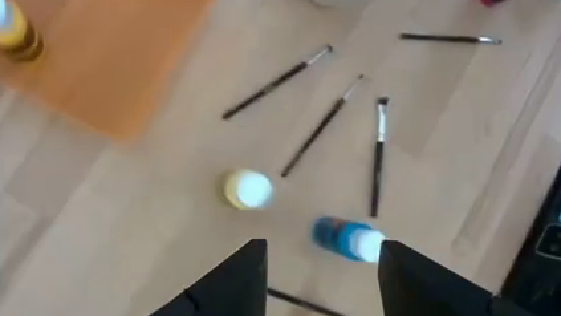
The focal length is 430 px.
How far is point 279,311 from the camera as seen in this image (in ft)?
1.415

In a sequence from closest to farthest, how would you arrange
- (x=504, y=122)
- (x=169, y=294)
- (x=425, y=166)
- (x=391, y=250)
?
(x=391, y=250) < (x=169, y=294) < (x=425, y=166) < (x=504, y=122)

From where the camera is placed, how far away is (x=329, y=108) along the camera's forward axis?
45.8 centimetres

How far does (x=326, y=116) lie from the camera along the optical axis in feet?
1.491

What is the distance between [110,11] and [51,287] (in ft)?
0.831

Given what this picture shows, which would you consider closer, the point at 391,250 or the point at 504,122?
the point at 391,250

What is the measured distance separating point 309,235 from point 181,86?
0.645ft

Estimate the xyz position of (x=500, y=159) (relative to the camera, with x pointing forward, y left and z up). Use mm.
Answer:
(522, -270, -3)

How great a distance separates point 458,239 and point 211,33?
359 millimetres

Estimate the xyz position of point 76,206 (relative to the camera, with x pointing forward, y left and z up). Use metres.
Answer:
(0.381, 0.183, -0.043)

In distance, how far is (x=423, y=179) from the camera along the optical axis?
48.8 cm

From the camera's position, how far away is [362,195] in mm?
464

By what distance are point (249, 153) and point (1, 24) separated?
22.6 cm

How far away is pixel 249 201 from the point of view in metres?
0.327

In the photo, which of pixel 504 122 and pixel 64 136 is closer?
pixel 64 136

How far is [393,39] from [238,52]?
0.178m

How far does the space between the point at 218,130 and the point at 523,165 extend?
38.3 cm

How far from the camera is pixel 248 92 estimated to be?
1.418 feet

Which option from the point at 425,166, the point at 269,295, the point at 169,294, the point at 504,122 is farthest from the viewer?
the point at 504,122

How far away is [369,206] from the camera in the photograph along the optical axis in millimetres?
467

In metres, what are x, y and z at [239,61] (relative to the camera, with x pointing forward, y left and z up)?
(0.431, 0.041, 0.095)

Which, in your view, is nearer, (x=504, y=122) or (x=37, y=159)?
(x=37, y=159)

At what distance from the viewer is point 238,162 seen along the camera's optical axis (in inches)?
16.79
